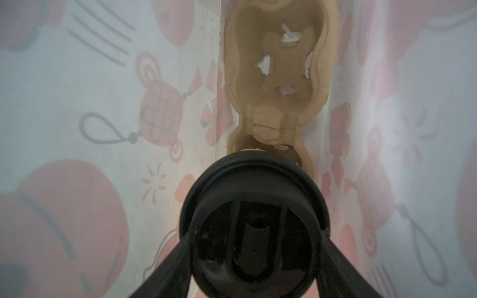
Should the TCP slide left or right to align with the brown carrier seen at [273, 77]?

right

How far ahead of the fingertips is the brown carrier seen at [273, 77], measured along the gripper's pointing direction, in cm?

roughly 13.5 centimeters

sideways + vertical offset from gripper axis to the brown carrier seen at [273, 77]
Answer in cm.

2.7 centimeters right, 6.7 centimeters up

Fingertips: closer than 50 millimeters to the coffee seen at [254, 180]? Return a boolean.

true

